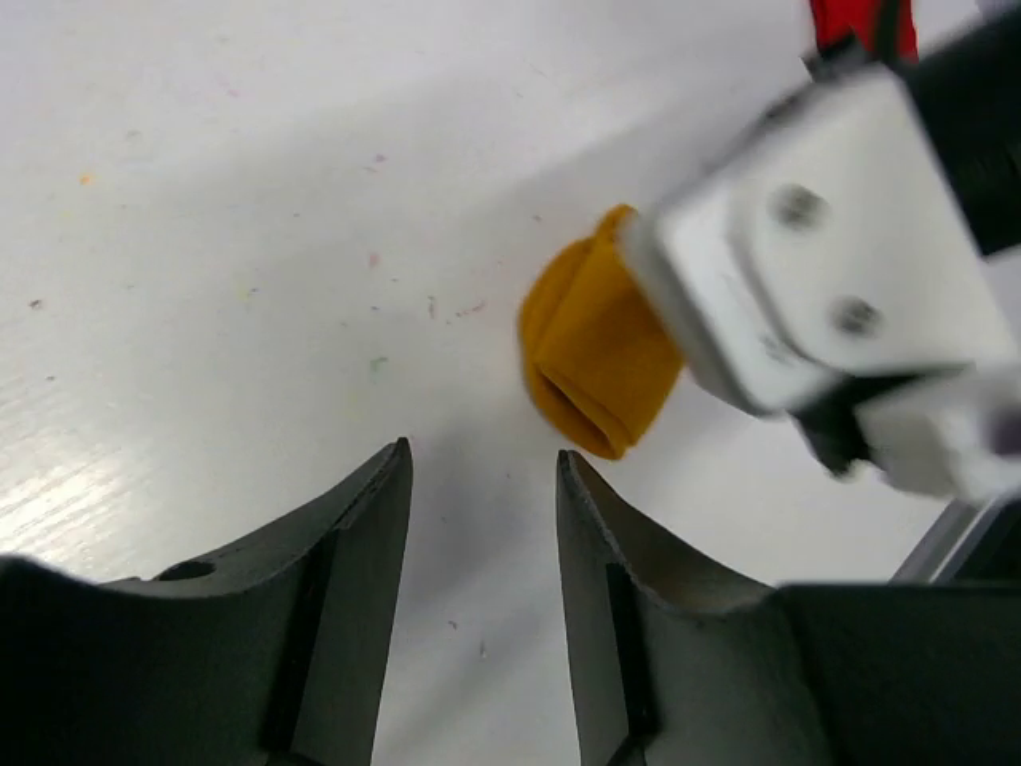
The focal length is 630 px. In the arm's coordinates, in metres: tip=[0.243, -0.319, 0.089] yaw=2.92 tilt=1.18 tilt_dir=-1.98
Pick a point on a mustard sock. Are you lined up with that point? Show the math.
Mustard sock: pixel (603, 363)
Where the gripper would land if lowered straight down: (401, 488)
Gap right in the image ≈ 0.061 m
Gap up in the image ≈ 0.044 m
Image right, in the arm's axes = (cos(yaw), sin(yaw)) = (cos(2.92), sin(2.92)) = (-0.976, 0.220)
Image up, in the arm's axes = (-sin(yaw), cos(yaw)) = (-0.220, -0.976)
Move = gap right × image right + gap up × image up = 0.061 × (-0.976, 0.220) + 0.044 × (-0.220, -0.976) = (-0.069, -0.030) m
Goal = tip + move = (0.243, -0.319) + (-0.069, -0.030) = (0.174, -0.349) m
Length of the move = √((-0.069)² + (-0.030)²) = 0.075 m
Lined up (within 0.02 m)? 0.075 ≥ 0.02, so no
